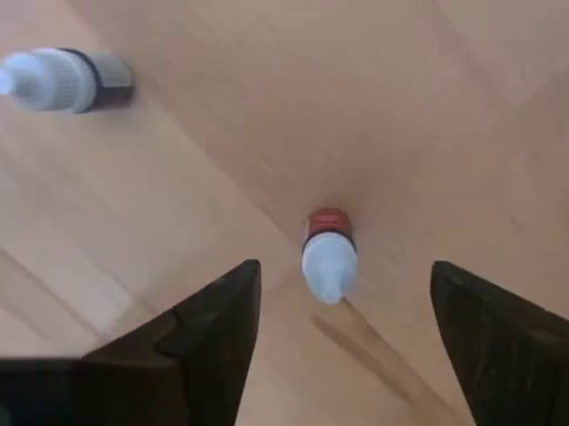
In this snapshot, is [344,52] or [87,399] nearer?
[87,399]

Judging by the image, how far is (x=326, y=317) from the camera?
0.555 ft

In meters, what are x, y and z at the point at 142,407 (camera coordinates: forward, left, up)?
(0.048, 0.017, -0.024)

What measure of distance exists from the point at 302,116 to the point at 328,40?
0.090 ft

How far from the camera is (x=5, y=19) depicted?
5.61 inches

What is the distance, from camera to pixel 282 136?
0.14 meters

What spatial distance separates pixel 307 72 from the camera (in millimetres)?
136

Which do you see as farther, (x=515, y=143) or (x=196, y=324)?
(x=515, y=143)

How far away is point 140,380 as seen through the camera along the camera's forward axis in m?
0.05

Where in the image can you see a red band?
(328, 220)

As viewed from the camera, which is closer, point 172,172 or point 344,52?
point 344,52

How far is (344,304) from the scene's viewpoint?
0.17 m

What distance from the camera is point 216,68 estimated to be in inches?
5.50

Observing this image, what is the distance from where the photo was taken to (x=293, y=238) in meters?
0.16

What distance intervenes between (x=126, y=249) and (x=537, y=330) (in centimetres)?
15.3

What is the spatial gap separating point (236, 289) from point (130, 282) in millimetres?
109

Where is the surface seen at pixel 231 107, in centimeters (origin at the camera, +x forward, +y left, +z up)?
(14.4, 1.9, 3.9)

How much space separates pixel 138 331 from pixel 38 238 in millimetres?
130
